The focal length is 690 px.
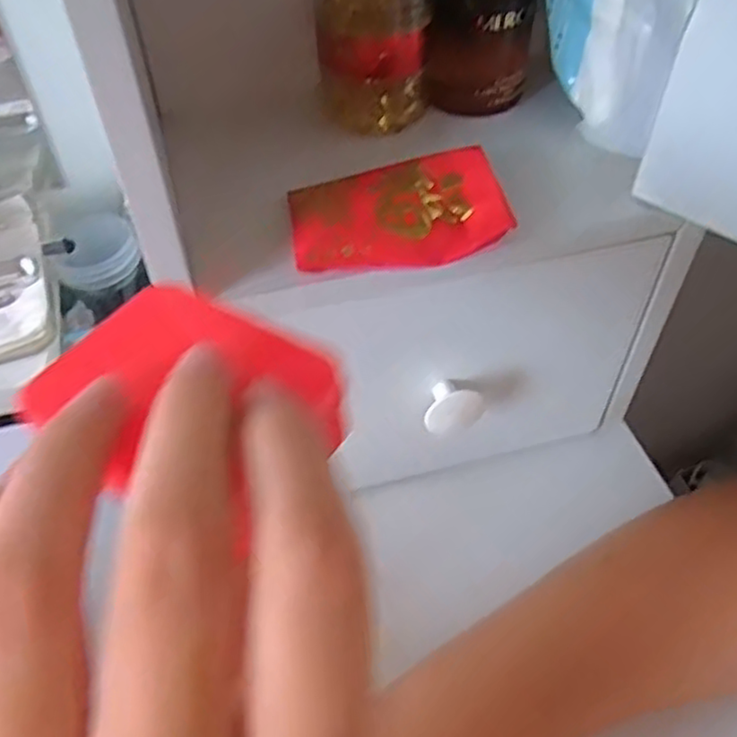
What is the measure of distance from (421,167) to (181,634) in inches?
8.41

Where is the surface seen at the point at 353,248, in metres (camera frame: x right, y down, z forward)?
(-0.005, -0.042, 0.246)

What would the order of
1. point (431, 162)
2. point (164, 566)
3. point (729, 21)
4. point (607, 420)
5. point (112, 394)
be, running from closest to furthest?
point (164, 566) → point (112, 394) → point (729, 21) → point (431, 162) → point (607, 420)

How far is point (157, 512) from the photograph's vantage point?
0.101 meters

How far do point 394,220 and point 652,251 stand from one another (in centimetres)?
11.9

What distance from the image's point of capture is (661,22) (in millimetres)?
241

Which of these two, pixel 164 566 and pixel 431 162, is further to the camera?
pixel 431 162

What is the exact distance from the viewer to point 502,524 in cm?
42.2

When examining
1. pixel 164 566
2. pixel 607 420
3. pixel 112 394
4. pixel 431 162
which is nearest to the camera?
pixel 164 566

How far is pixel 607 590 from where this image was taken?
289 millimetres

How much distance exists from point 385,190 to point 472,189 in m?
0.033

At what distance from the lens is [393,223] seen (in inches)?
9.91

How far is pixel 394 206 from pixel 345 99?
0.263ft

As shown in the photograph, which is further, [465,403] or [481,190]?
[465,403]

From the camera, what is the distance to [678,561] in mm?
294

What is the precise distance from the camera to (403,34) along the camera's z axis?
0.292 m

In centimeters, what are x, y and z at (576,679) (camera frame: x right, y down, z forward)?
(8.1, 12.1, 27.1)

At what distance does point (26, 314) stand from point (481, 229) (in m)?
0.188

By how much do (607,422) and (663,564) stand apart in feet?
0.361

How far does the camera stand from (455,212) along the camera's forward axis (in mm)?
260

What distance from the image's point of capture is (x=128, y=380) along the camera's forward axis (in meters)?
0.139

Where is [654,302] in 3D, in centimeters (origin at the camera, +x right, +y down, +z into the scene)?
(13.3, -3.1, 32.1)

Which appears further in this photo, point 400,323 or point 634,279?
point 634,279
